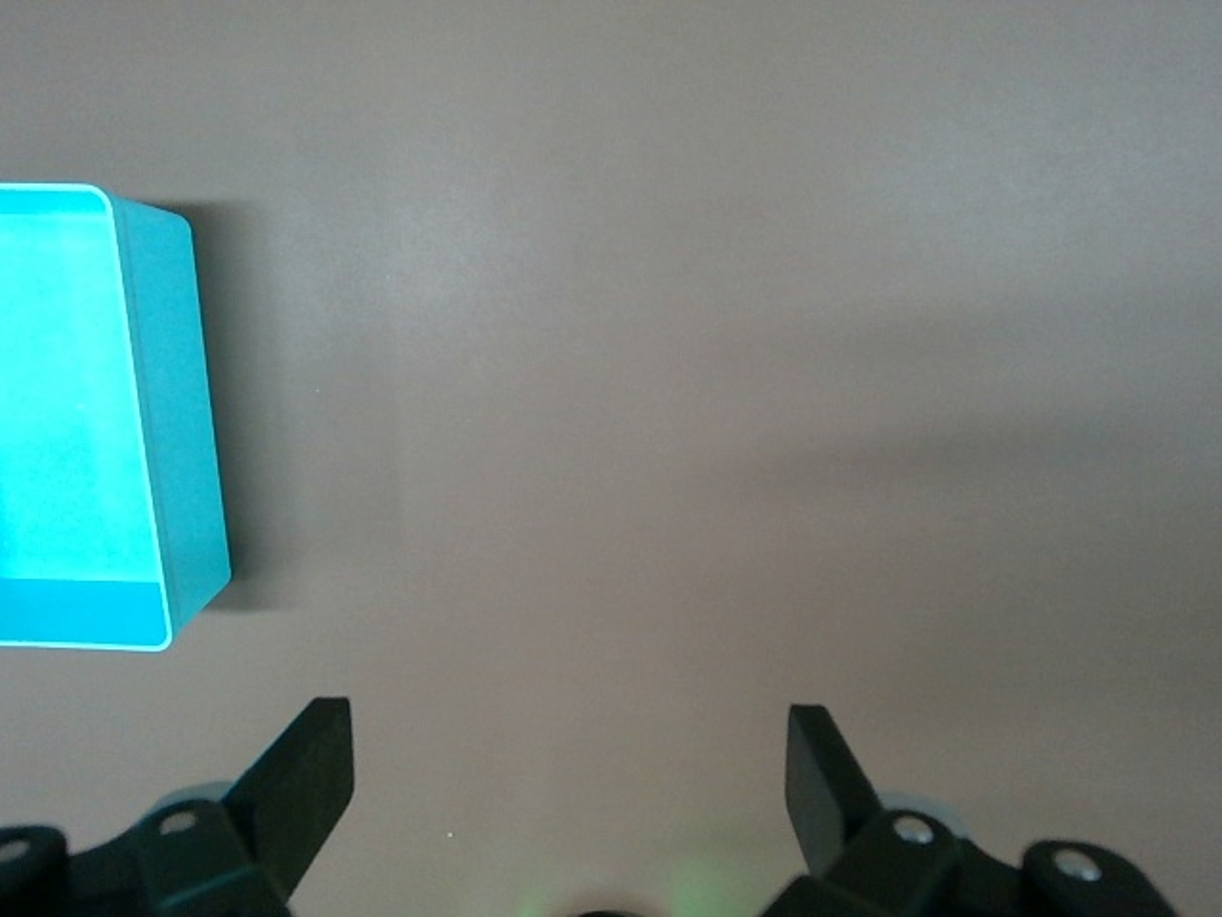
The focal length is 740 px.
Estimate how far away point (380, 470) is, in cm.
60.1
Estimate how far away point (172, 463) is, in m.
0.544
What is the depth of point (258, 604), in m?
0.634
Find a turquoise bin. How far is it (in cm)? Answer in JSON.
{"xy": [111, 516], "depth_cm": 62.1}
